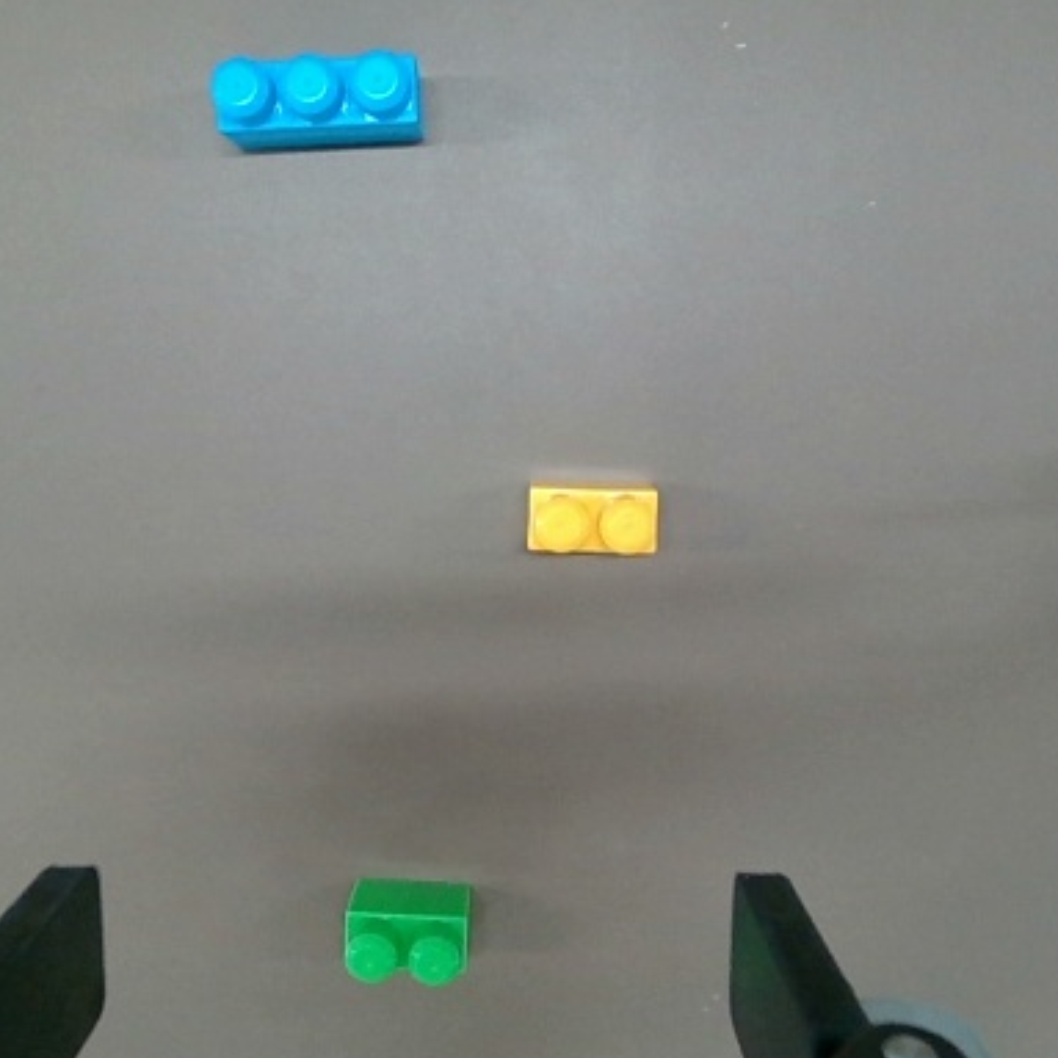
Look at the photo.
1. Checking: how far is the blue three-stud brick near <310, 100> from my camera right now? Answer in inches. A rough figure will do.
19 in
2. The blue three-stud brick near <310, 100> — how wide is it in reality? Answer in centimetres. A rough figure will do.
4 cm
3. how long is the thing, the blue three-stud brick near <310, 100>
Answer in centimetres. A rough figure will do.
9 cm
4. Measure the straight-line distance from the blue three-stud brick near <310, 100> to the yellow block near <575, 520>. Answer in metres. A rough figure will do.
0.23 m
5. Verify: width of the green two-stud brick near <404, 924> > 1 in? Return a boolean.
true
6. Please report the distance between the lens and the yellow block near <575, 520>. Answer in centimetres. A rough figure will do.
51 cm
